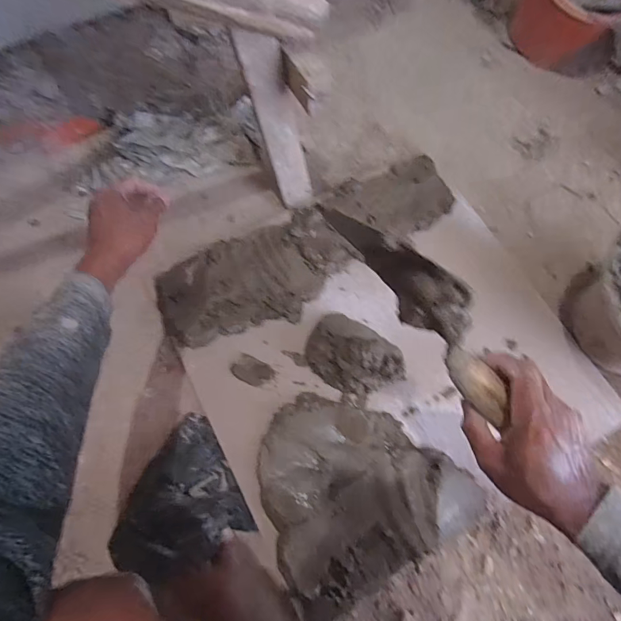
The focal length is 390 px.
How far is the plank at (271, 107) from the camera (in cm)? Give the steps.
Edges: (250, 31), (304, 205)
True size ≈ 28.6 cm
Size in the image = sqrt((304 - 250)^2 + (205 - 31)^2) = 182 px
Depth = focal length * true size / size in the image = 390 * 28.6 / 182 = 61.3 cm
